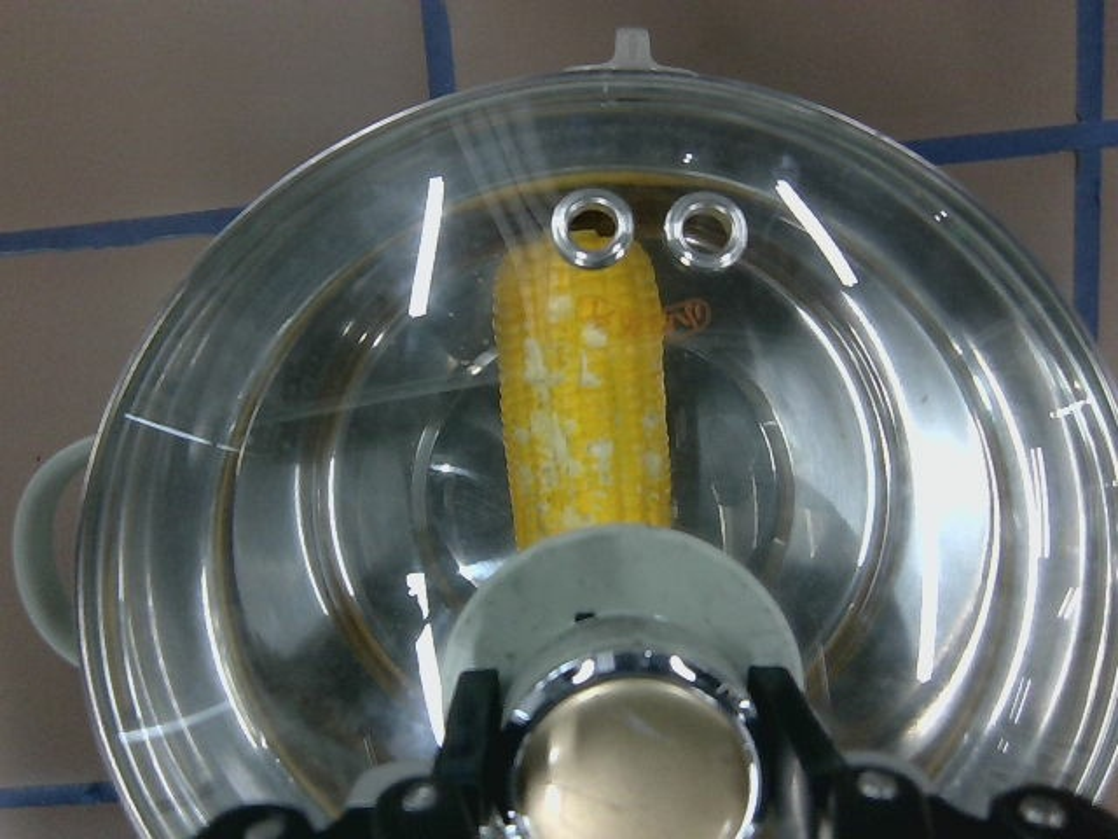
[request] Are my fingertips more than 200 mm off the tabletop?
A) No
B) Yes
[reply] A
